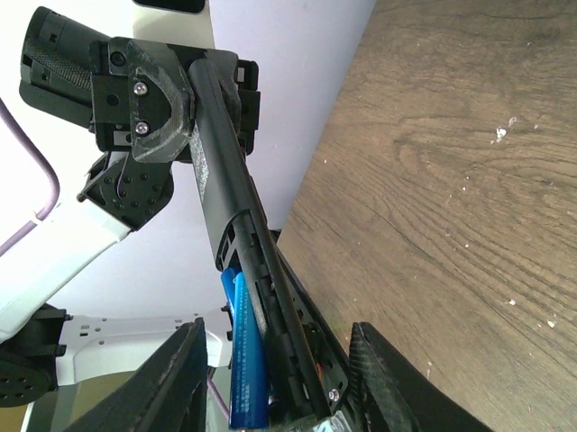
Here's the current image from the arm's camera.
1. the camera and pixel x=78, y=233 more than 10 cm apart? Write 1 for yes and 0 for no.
1
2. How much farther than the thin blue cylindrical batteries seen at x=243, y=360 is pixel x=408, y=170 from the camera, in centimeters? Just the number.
35.6
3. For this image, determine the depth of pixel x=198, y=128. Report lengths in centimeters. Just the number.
14.5
